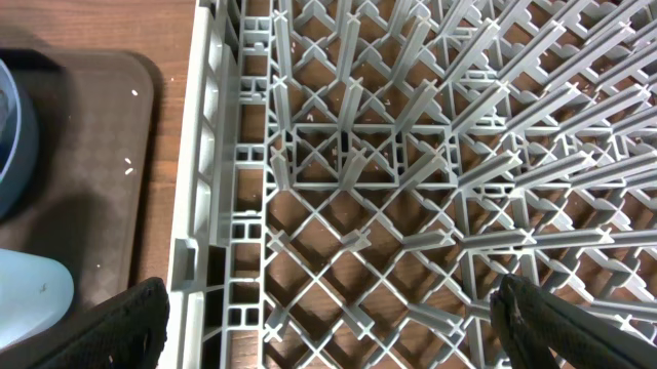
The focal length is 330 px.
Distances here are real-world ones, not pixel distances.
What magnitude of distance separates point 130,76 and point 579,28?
1.482 ft

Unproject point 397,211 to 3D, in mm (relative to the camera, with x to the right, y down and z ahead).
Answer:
(65, 26, 300)

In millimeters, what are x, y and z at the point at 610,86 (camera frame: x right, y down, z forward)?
(283, -96, 328)

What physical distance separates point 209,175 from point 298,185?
0.079 meters

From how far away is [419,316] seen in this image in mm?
258

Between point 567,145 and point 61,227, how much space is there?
0.461 m

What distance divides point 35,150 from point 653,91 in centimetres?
57.9

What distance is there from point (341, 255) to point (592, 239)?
0.181 m

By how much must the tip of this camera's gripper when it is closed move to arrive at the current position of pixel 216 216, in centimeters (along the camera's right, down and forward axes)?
(-7.9, -1.0, 14.7)

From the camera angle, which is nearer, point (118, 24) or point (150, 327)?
point (150, 327)

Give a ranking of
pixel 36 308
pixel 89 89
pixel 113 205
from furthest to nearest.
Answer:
1. pixel 89 89
2. pixel 113 205
3. pixel 36 308

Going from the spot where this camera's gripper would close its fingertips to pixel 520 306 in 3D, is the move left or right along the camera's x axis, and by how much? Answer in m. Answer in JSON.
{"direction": "right", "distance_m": 0.050}

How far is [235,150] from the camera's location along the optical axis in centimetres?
29.1

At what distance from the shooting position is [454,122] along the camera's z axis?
30.3 cm

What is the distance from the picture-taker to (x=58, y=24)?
12.95 inches

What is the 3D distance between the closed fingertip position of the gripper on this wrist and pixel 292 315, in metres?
0.197

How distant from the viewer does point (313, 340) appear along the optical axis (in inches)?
10.75

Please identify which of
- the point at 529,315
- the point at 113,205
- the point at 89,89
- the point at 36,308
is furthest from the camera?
the point at 89,89

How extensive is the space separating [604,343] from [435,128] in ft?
0.861

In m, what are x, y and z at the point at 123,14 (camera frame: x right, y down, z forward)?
(-0.205, -0.171, 0.335)

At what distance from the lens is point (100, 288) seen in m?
0.271

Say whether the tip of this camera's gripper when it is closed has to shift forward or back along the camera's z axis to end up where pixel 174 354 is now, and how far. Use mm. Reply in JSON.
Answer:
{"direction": "forward", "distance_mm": 83}

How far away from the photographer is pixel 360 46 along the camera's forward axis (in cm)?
32.4

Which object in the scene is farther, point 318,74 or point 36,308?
point 318,74

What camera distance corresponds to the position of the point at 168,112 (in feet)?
1.029

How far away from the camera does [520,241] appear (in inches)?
8.59

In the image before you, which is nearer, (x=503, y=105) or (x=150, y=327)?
(x=150, y=327)
